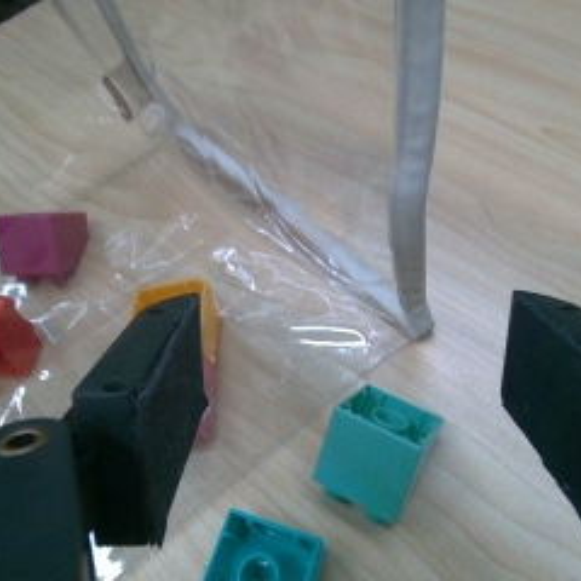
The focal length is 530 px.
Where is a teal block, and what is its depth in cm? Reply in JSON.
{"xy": [383, 432], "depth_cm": 16.6}
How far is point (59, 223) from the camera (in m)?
0.251
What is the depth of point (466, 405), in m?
0.199
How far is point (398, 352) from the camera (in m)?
0.216
